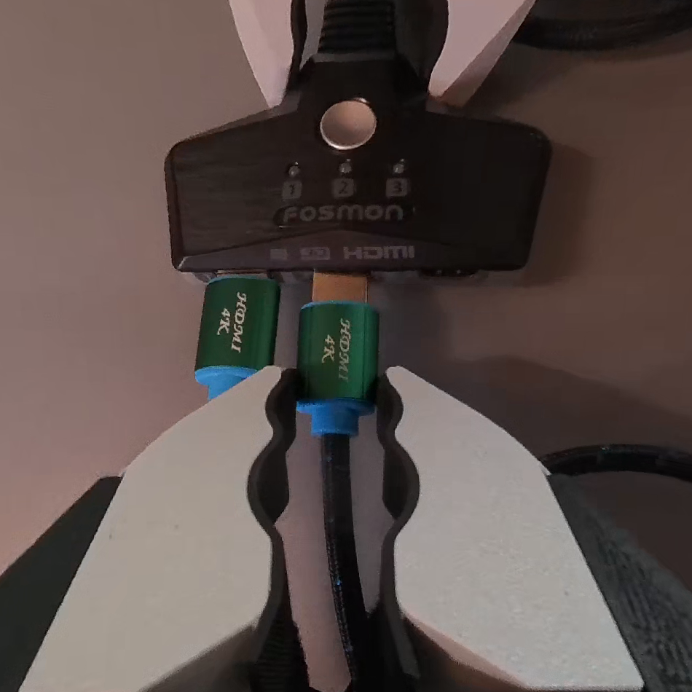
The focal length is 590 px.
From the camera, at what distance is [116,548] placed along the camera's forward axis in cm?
7.8

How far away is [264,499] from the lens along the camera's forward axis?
95mm

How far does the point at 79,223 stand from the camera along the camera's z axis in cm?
20.0

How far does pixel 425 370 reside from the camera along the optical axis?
17.0 centimetres

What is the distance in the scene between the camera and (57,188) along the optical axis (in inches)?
8.06

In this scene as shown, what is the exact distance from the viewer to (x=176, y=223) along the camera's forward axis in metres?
0.16

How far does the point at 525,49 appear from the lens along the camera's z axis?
0.19 meters

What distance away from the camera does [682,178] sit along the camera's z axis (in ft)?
0.58

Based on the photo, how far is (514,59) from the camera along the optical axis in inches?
7.64
